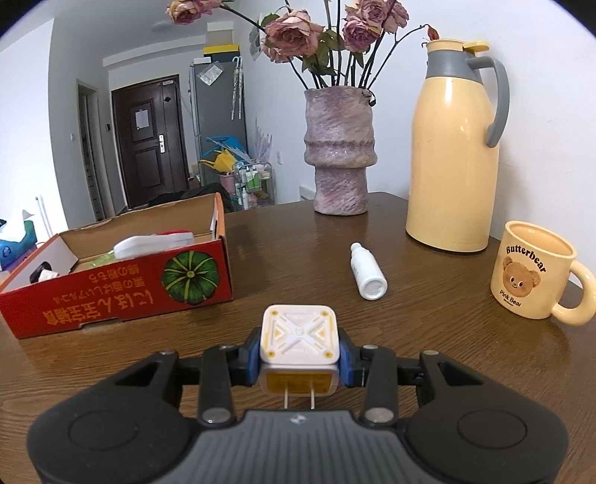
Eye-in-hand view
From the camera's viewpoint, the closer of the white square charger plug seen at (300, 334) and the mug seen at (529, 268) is the white square charger plug.
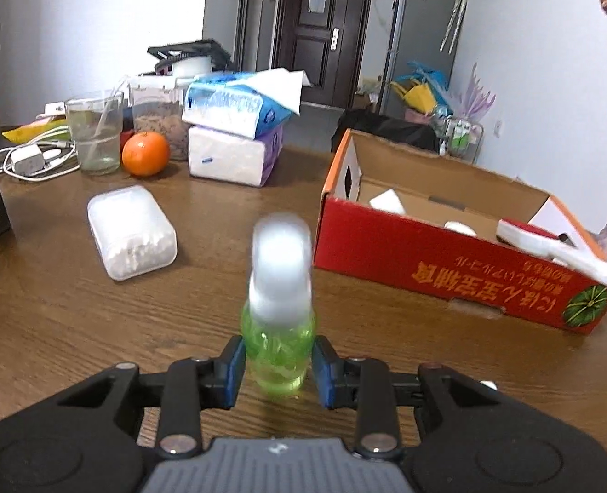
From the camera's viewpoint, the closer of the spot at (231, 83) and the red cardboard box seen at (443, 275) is the red cardboard box seen at (443, 275).
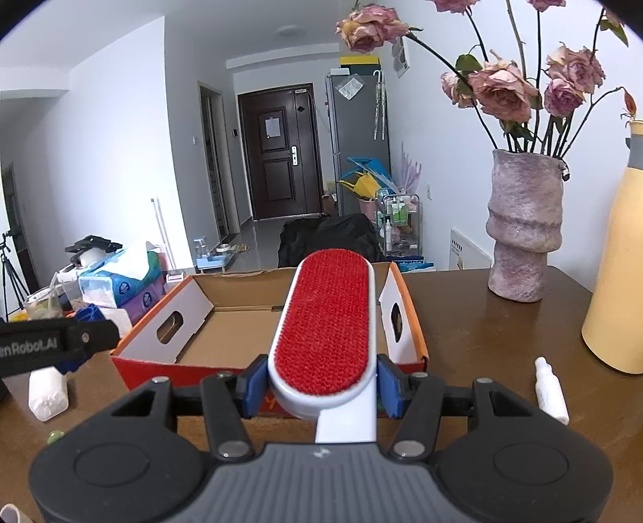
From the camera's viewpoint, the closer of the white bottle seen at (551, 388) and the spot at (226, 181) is the white bottle seen at (551, 388).
